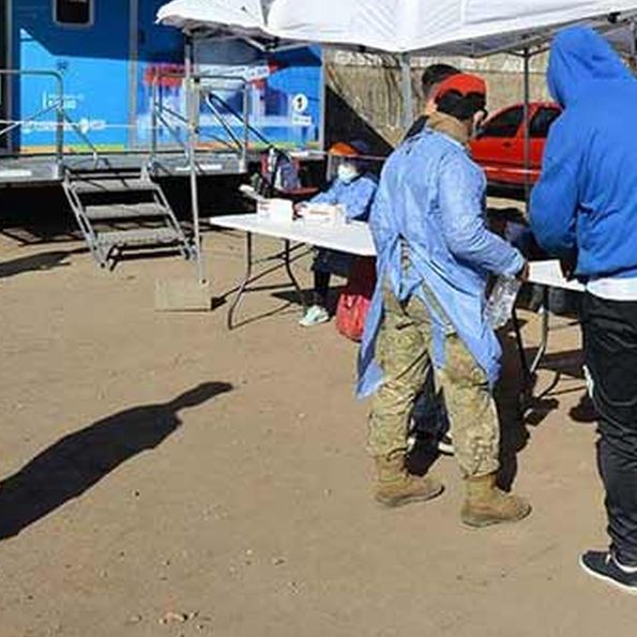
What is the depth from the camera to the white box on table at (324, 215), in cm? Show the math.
Opposite edges: (295, 210), (347, 218)
Actual span parallel to the image plane ≈ 33.9 cm
Apparent span = √((347 - 295)² + (218 - 210)²) = 53 px
Focal length ≈ 1250 px
Distance from the camera = focal length · actual span / apparent span = 1250 · 33.9 / 53 = 799.5 cm
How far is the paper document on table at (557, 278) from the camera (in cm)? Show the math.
Opposite edges: (526, 277), (583, 287)
Actual span parallel to the image plane ≈ 27.4 cm
Apparent span = √((583 - 526)² + (287 - 277)²) = 58 px
Distance from the camera = focal length · actual span / apparent span = 1250 · 27.4 / 58 = 590.5 cm
